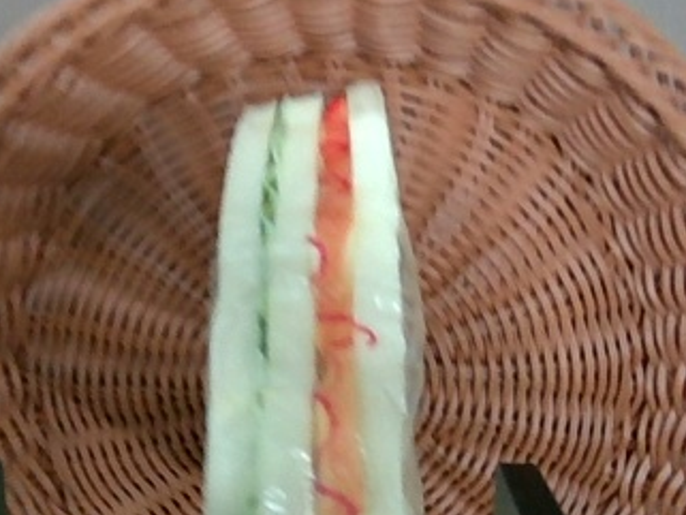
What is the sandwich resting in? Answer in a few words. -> A brown woven basket
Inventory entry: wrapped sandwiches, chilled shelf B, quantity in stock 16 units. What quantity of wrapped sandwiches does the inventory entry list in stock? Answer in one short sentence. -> The entry lists 16 units in stock.
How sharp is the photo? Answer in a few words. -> Somewhat blurry and soft
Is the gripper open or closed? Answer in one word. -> Open
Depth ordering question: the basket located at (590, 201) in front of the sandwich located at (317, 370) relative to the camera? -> No.
